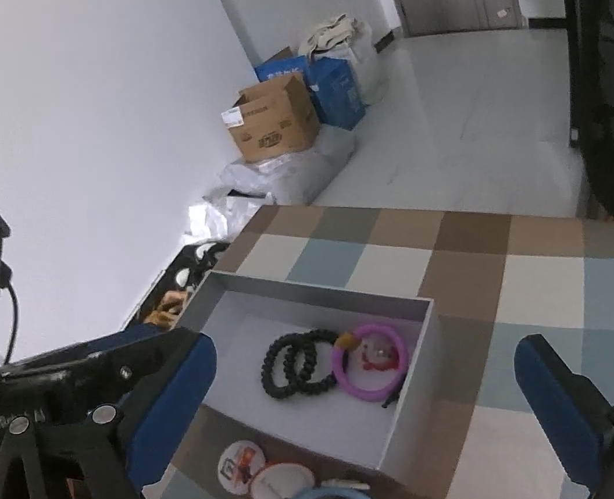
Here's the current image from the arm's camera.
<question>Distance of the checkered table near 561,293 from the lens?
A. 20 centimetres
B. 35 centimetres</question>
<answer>A</answer>
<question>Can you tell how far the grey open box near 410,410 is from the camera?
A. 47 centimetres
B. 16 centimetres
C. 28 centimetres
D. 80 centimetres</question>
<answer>B</answer>
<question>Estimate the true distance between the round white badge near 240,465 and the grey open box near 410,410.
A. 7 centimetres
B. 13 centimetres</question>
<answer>B</answer>
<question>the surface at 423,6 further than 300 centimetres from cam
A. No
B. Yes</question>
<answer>A</answer>
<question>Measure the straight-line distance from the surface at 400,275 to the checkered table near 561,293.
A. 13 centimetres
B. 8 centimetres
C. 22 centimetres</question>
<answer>A</answer>
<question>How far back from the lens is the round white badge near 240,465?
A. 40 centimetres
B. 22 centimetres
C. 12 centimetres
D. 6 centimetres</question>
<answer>B</answer>
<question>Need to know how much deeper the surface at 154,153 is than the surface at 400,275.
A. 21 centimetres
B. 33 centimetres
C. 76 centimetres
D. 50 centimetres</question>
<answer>C</answer>
